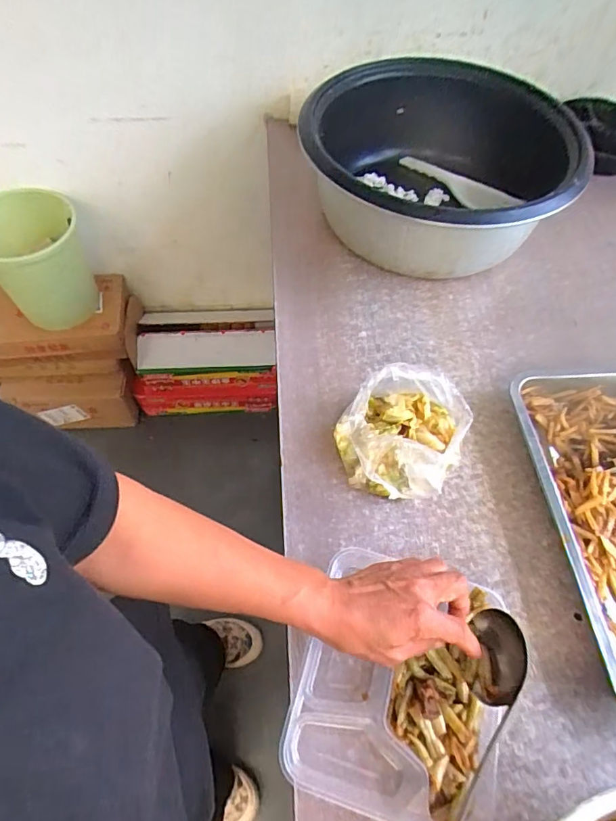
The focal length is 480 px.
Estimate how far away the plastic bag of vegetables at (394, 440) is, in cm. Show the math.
Opposite edges: (333, 430), (469, 429)
Real span ~ 16.2 cm
Apparent span = sqrt((469 - 333)**2 + (430 - 429)**2) = 136 px
Depth = focal length * real span / apparent span = 480 * 16.2 / 136 = 57.2 cm
